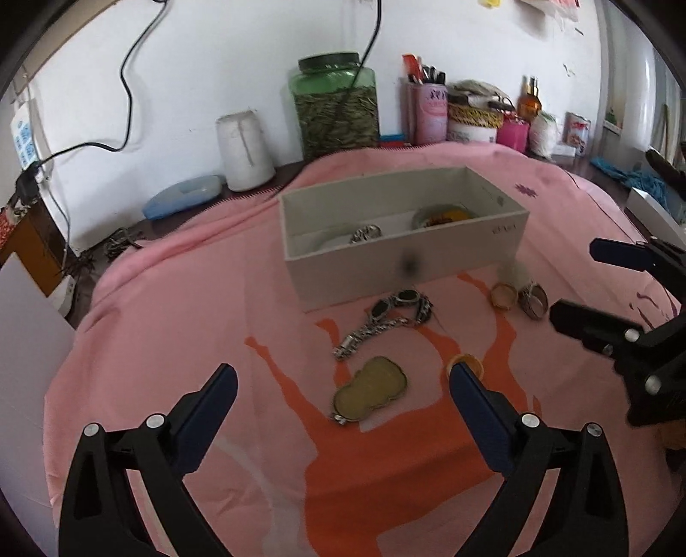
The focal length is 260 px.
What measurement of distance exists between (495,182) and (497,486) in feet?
1.10

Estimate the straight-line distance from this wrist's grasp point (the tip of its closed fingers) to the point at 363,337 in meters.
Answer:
0.03

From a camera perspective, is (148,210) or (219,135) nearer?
(219,135)

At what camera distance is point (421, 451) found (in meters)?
0.11

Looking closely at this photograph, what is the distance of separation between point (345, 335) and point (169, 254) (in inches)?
8.52

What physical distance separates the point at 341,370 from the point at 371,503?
0.253ft

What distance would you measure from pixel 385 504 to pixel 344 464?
0.098 ft

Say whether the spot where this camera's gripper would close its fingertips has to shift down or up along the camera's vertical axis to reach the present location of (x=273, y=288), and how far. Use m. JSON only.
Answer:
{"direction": "up", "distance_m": 0.038}

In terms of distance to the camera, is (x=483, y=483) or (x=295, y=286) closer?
(x=483, y=483)

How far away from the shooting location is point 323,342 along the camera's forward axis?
16.2 centimetres

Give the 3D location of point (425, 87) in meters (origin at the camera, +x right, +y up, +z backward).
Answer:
(0.126, 0.313, -0.300)

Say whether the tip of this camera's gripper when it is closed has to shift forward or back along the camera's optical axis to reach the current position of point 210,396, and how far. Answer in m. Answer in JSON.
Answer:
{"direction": "back", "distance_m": 0.048}

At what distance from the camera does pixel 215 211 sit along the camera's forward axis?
0.27 metres

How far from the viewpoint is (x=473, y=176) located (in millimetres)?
214

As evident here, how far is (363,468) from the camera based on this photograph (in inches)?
4.26

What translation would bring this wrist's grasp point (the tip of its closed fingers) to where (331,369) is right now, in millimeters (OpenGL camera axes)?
(-7, -10, -18)

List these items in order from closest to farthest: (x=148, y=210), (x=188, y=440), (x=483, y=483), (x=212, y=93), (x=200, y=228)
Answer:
(x=188, y=440) < (x=483, y=483) < (x=200, y=228) < (x=212, y=93) < (x=148, y=210)

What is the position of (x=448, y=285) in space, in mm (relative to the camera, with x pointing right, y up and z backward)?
(76, 5, -182)

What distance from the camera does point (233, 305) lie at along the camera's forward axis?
191mm

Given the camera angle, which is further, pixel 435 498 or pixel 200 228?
pixel 200 228

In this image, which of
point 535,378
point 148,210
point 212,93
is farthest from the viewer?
point 148,210

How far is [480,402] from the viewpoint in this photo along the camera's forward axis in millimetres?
77

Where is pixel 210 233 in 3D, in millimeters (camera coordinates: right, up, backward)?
(-143, 62, -252)

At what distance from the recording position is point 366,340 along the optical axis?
0.16 m

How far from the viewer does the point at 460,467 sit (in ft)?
0.33

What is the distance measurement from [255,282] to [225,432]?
0.388 feet

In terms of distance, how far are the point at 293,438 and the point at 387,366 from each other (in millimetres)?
66
